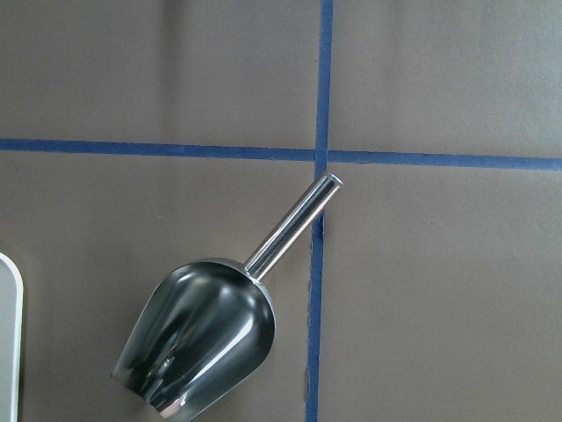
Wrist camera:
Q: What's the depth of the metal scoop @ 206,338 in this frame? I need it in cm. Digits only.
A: 31.2
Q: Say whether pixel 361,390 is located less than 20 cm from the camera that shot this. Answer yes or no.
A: No
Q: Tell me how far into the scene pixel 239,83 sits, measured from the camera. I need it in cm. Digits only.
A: 35.0
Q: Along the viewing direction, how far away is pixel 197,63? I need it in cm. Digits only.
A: 35.0
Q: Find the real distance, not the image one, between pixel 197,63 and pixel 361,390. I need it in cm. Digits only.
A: 31.6
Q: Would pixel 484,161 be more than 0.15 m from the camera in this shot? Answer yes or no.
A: Yes
